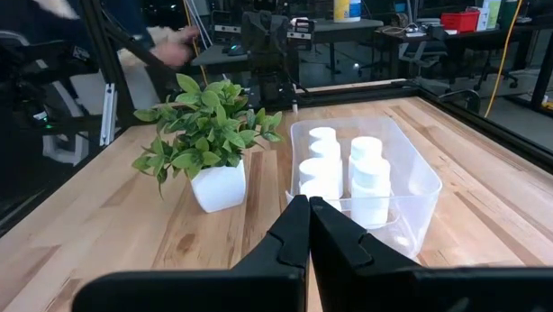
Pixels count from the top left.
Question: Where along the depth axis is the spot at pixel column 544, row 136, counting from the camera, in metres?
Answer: About 2.447 metres

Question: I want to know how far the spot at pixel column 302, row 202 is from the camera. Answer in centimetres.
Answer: About 9.7 centimetres

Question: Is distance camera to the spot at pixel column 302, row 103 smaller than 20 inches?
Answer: Nope

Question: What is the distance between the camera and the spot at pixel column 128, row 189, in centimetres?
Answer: About 46.3 centimetres

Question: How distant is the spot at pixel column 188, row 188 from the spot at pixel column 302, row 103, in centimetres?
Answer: About 41.0 centimetres

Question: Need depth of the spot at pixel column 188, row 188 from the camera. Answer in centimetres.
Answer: About 44.9 centimetres

